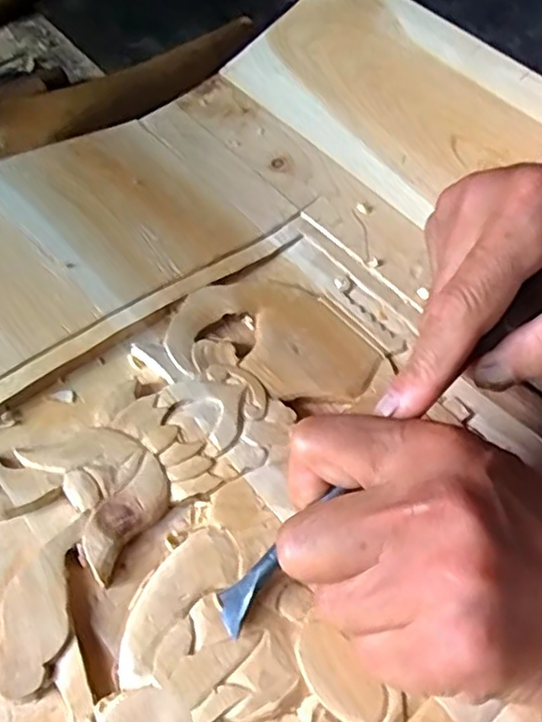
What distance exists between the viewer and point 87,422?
0.284 metres

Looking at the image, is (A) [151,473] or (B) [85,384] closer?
(A) [151,473]

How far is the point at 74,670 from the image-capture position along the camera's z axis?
0.225 m

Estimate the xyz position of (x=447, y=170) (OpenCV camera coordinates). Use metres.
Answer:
(0.107, -0.115, 0.395)

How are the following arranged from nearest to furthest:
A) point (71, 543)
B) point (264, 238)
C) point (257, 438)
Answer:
point (71, 543) → point (257, 438) → point (264, 238)

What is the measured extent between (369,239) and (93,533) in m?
0.220

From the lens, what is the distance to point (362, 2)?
18.09 inches

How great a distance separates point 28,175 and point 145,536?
0.714 ft

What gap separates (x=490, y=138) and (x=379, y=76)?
0.088 m

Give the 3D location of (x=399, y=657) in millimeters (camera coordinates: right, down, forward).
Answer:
(40, 93, 203)

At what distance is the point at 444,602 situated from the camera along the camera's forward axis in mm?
192

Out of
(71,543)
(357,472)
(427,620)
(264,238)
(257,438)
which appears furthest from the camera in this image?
(264,238)

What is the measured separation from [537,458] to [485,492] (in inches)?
4.32

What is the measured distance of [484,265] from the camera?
22.5cm

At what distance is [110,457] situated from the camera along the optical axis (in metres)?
0.268

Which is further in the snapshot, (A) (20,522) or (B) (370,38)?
(B) (370,38)

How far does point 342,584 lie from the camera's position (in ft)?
0.703

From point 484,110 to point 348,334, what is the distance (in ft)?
0.588

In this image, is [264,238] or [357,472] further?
[264,238]

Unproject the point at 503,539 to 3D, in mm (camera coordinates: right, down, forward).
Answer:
(71, 54, 198)

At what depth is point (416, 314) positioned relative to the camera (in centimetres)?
34.7

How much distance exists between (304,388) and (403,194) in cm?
15.4

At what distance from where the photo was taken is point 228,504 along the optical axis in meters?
0.261
